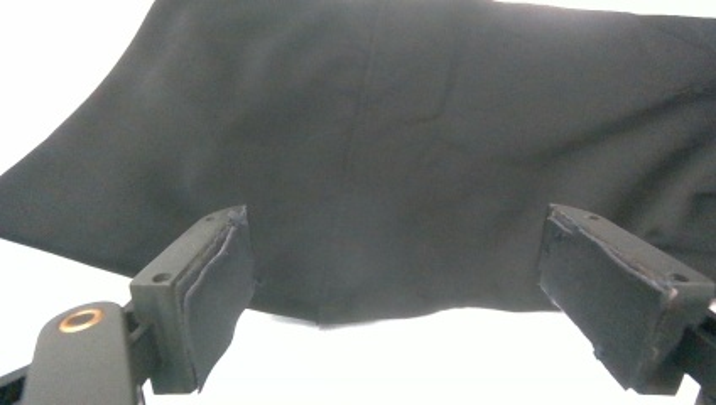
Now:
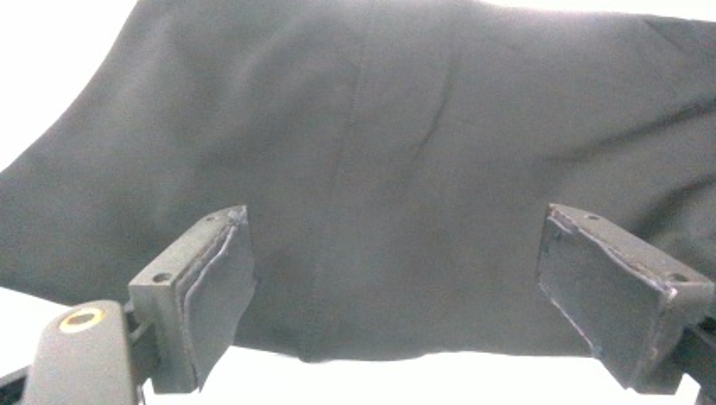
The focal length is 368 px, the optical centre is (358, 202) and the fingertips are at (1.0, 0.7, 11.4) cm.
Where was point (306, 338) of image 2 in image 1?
[319, 308]
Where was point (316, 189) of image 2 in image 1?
[329, 167]
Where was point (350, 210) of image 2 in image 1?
[359, 188]
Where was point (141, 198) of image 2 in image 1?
[164, 174]
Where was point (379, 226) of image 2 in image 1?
[385, 205]
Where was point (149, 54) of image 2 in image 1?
[171, 39]
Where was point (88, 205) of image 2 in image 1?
[113, 181]
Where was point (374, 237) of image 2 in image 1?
[382, 214]
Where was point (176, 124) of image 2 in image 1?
[199, 102]
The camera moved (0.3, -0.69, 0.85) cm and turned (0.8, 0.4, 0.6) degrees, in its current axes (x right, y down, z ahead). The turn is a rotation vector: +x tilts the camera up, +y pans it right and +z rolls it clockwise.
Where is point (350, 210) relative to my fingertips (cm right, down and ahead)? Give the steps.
Same point in image 1: (359, 188)
Lens distortion: small
With the camera's turn undone = (359, 188) rotated by (-0.8, -0.4, -0.6) degrees = (356, 193)
Parallax in y = 193 - 210 = -17 px
Pixels from centre = 193 - 202 = -9 px
Depth = (focal length · move down - pixels from centre · move ahead) / parallax = (368 · (-0.69) - (-9) · 0.85) / (-17) = (-253.92 - (-7.65)) / (-17) = -246.27 / (-17) = 14.5 cm
Right of the camera = (x - centre x) · depth / focal length = (350 - 358) · 14.5 / 368 = -0.3 cm
Down from the camera = (y - centre y) · depth / focal length = (210 - 202) · 14.5 / 368 = 0.3 cm
From the fingertips = (right, down, depth) - fingertips = (-0.3, 0.3, 14.5) - (1.0, 0.7, 11.4) = (-1.3, -0.4, 3.1) cm
Between the fingers? no
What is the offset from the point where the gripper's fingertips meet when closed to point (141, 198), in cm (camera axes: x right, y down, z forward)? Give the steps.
Same point in image 1: (164, 174)
Lens distortion: small
With the camera's turn undone = (164, 174) rotated by (-0.8, -0.4, -0.6) degrees = (161, 181)
Parallax in x = 161 - 141 = 20 px
Pixels from centre = 161 - 358 = -197 px
Depth = (focal length · move right - pixels from centre · move ahead) / parallax = (368 · 0.3 - (-197) · 0.85) / 20 = (110.4 - (-167.45)) / 20 = 277.85 / 20 = 13.9 cm
Right of the camera = (x - centre x) · depth / focal length = (141 - 358) · 13.9 / 368 = -8.2 cm
Down from the camera = (y - centre y) · depth / focal length = (198 - 202) · 13.9 / 368 = -0.2 cm
From the fingertips = (right, down, depth) - fingertips = (-8.2, -0.2, 13.9) - (1.0, 0.7, 11.4) = (-9.2, -0.9, 2.5) cm
Between the fingers? no
